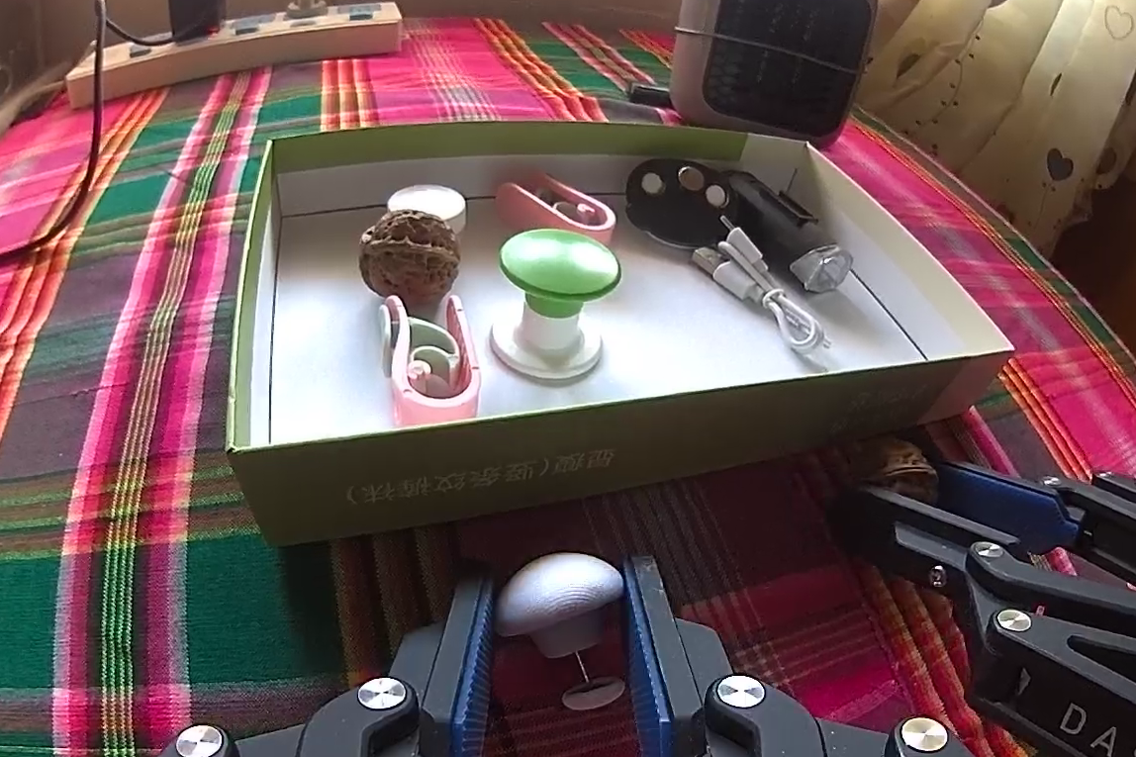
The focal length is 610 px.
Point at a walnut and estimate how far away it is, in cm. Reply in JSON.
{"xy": [410, 254], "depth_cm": 16.6}
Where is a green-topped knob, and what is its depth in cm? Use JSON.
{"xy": [564, 272], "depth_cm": 15.6}
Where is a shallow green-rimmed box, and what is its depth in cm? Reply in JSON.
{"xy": [322, 468], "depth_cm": 10.8}
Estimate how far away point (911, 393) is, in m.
0.161
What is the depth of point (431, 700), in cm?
7.7
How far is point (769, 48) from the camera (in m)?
0.281
